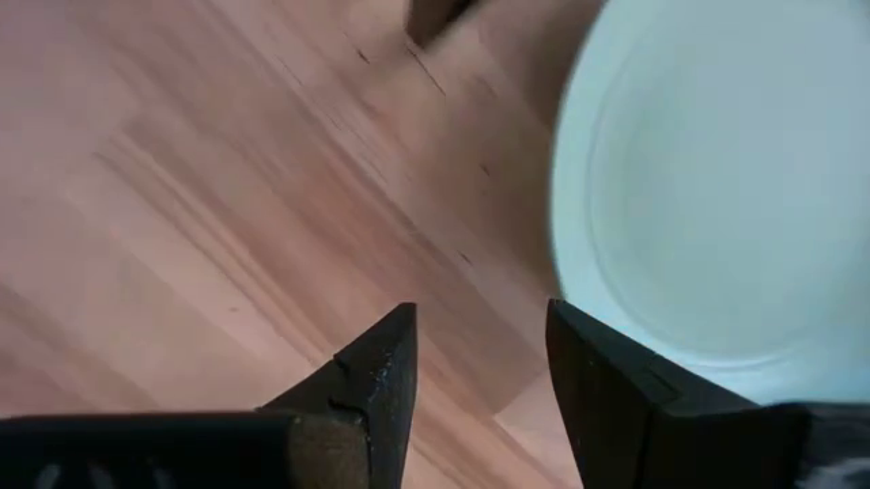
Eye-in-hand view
Q1. how far left or right do the fingers have to go to be in line with the pale green plate at pixel (719,190)
Use millimeters. Answer in JSON. Use signs: + is left.
A1. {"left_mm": -99}

Q2. State the up/down offset of the pale green plate at pixel (719,190) from the gripper's pointing line in the gripper frame. Use millimeters. Answer in JSON. Positive means up.
A2. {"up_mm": 15}

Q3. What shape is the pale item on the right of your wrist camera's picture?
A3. It looks round, with a curved raised rim, though part of it is cut off by the edge of the picture.

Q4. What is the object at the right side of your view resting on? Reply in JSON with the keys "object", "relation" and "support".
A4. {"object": "pale plate", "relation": "on", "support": "wooden surface"}

Q5. What's the approach distance from the fingertips to the pale green plate at pixel (719,190), in millimeters? Answer in JSON.
A5. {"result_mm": 76}

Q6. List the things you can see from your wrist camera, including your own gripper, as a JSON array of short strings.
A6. ["pale plate", "wooden surface", "black gripper fingers", "dark object partly in view at the top edge"]

